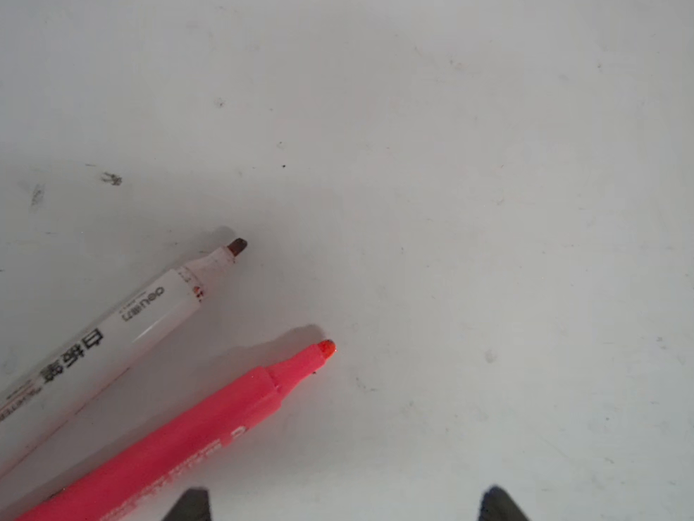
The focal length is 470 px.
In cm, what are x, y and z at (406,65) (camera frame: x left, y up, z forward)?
(-2.8, 8.6, 22.1)

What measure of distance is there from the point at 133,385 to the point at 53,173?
0.244 feet

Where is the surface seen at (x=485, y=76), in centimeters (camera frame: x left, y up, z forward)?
(-6.9, 8.6, 23.3)

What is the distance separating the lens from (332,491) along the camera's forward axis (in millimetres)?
164

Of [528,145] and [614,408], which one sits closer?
[614,408]

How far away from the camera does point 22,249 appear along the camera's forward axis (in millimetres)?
155

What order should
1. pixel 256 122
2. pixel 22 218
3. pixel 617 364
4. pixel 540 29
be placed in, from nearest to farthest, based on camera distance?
pixel 22 218 < pixel 256 122 < pixel 617 364 < pixel 540 29

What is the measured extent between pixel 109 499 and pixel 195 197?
0.094 metres

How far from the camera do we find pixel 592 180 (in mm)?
235

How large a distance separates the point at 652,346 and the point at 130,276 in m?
0.222

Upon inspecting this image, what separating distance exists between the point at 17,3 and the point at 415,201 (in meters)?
0.170

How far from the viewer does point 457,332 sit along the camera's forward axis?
0.193 meters

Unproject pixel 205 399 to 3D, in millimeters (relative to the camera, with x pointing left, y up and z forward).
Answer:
(45, -41, 154)

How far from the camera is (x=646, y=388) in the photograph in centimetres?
21.2

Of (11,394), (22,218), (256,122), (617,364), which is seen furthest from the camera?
(617,364)

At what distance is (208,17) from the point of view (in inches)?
7.74

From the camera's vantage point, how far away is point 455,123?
0.722 ft

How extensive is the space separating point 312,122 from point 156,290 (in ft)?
0.300

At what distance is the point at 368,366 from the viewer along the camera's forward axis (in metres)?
0.179

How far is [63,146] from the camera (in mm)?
167

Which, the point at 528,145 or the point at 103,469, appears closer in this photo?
the point at 103,469

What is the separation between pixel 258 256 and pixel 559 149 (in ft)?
0.516

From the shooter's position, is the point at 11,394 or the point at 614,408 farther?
the point at 614,408
